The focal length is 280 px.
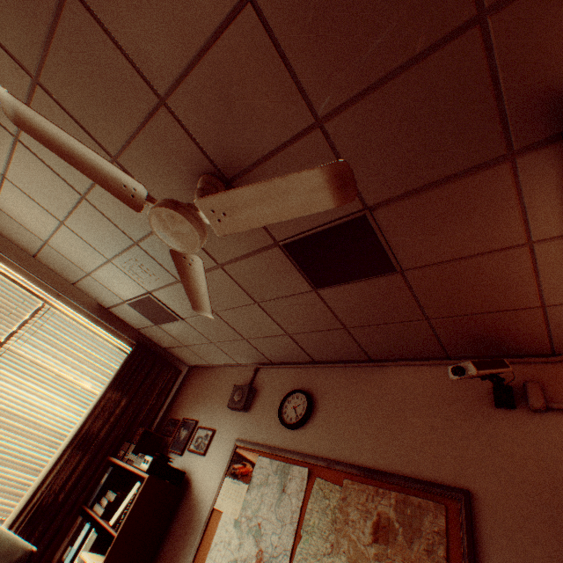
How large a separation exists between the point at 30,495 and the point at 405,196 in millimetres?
4636

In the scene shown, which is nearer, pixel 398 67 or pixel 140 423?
pixel 398 67

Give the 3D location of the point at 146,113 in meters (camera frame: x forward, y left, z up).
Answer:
(1.62, 0.78, 0.97)

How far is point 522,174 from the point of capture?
1258 millimetres

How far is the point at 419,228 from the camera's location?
5.28 ft

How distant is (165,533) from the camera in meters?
2.94

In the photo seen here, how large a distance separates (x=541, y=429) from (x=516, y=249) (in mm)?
1229

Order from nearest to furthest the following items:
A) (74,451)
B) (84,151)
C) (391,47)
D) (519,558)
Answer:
(391,47) < (84,151) < (519,558) < (74,451)

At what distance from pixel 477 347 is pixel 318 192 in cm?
192

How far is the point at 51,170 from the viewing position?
88.8 inches

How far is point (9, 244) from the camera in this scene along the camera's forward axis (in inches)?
137

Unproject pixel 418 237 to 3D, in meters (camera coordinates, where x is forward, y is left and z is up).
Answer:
(1.66, -0.80, 0.26)

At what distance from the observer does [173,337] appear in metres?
4.16

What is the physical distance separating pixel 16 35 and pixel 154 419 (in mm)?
4339

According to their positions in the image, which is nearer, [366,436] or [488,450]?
[488,450]

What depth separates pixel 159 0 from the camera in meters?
1.21

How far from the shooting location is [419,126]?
4.09 feet

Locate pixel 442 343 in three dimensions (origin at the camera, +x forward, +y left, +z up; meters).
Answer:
(2.30, -1.31, -0.51)

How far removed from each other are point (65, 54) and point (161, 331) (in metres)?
3.31

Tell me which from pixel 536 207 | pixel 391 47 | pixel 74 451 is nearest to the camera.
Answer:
pixel 391 47

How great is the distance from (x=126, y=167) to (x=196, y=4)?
1.14 meters

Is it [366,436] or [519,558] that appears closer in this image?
[519,558]

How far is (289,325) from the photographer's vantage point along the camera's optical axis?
285 cm
